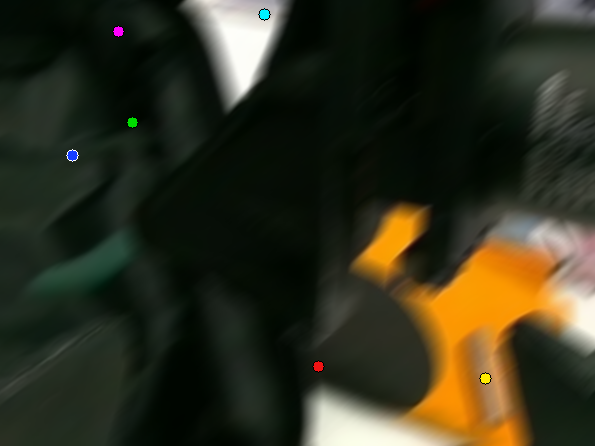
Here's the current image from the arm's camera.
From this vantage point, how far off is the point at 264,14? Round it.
roughly 80 cm
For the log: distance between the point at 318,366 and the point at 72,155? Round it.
roughly 23 cm
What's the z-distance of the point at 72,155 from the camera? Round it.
roughly 51 cm
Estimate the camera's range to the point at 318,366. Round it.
roughly 48 cm
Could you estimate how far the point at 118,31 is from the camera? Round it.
roughly 55 cm
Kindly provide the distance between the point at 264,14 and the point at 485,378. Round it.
roughly 49 cm
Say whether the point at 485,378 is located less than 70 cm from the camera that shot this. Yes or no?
yes
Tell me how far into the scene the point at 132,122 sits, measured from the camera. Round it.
roughly 55 cm
